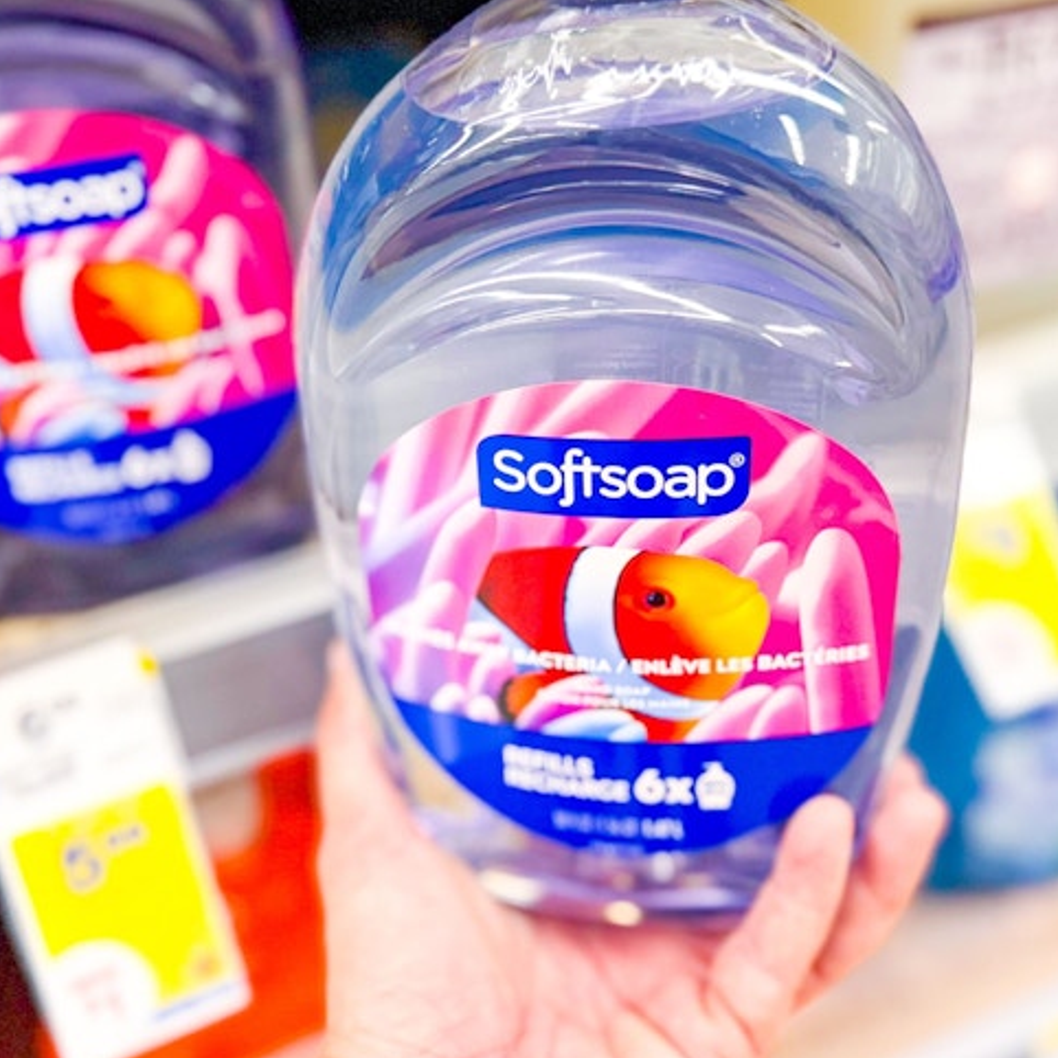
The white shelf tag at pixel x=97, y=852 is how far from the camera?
roughly 44.0 cm

